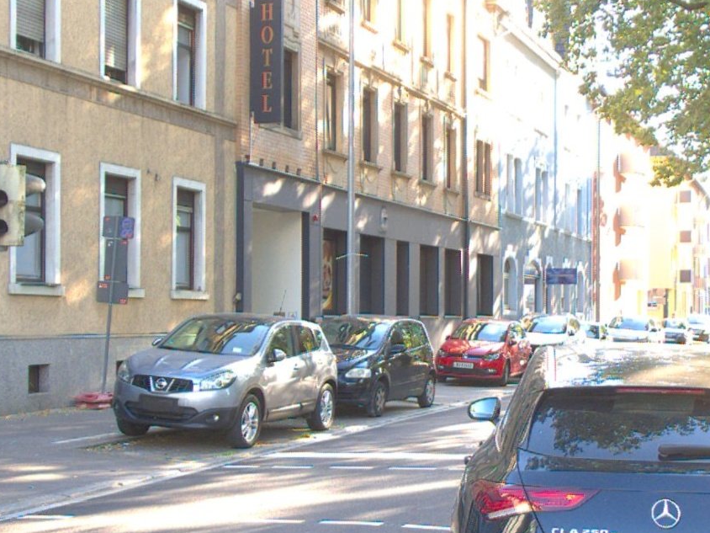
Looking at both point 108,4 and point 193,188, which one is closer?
point 108,4

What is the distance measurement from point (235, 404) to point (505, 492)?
11.8 meters

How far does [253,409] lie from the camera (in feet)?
56.8

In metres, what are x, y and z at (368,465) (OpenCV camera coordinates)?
(0.14, 2.08, 14.86)

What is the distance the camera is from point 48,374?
2130 centimetres

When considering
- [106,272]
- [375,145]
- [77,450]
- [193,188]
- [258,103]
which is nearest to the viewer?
[77,450]

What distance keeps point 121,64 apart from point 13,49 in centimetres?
335

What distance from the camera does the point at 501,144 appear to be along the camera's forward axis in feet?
159

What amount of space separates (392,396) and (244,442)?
226 inches

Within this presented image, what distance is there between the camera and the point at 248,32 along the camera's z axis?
91.9 feet

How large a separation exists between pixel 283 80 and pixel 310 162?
6.23 ft

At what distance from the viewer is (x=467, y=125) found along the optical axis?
43.8 metres

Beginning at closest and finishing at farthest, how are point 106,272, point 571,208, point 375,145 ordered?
point 106,272 < point 375,145 < point 571,208

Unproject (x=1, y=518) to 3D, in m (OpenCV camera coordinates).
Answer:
(-3.02, 2.05, 11.75)

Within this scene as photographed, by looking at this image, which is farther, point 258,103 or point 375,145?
point 375,145

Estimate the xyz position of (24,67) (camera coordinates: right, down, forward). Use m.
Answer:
(-4.95, -2.84, 20.89)

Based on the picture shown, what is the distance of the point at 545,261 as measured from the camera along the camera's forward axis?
5524 centimetres

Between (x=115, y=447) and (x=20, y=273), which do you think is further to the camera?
(x=20, y=273)

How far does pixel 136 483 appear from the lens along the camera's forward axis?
14059mm

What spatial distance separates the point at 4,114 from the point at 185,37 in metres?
6.76

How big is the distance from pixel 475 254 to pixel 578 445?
3908 cm

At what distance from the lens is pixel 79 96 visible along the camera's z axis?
2223 centimetres

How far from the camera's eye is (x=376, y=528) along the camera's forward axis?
1012 cm
